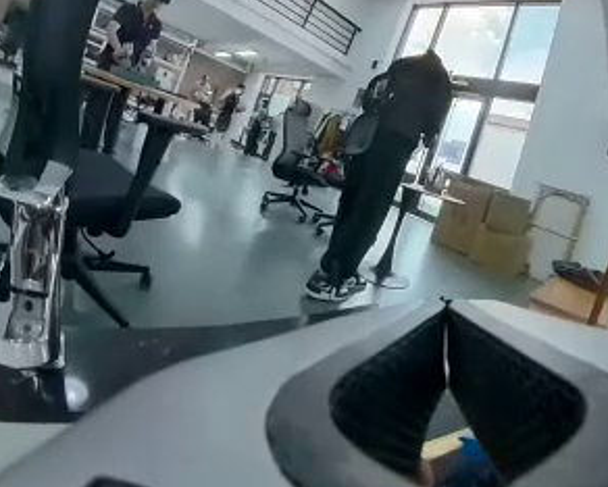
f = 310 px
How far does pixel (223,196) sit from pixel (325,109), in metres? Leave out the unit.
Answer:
4.581
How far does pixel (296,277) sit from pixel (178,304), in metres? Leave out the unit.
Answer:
0.777
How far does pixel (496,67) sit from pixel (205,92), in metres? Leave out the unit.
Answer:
6.035
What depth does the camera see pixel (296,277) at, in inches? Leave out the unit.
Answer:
81.9
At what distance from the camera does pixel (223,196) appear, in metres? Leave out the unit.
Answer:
3.314
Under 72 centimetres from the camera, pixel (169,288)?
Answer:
nope
